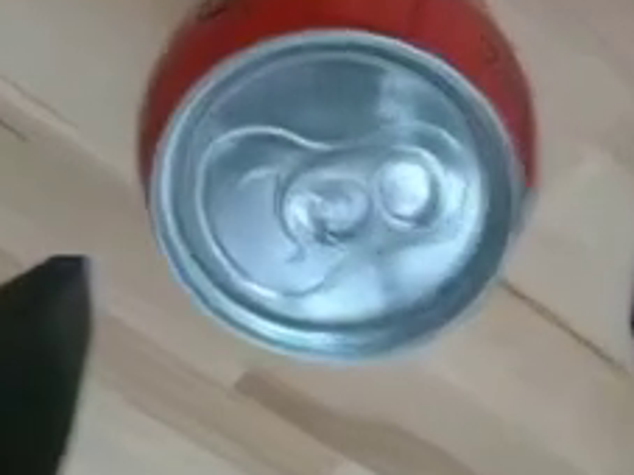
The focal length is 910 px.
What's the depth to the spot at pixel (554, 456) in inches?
Maybe 12.2 inches.

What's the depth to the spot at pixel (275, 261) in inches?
Maybe 5.4 inches.

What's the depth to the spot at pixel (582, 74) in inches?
Maybe 9.8 inches.

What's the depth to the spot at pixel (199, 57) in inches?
Maybe 5.1 inches.

